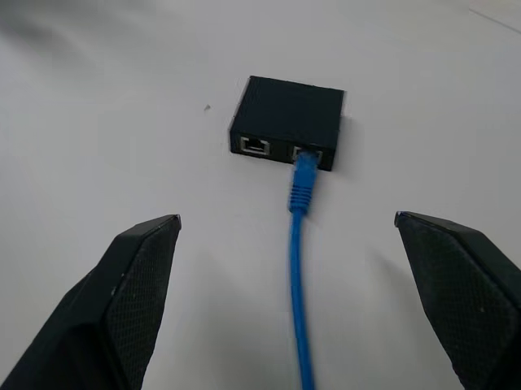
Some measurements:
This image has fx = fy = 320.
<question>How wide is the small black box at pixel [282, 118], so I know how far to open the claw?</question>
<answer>5.2 cm</answer>
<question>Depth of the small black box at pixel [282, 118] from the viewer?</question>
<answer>16.3 cm</answer>
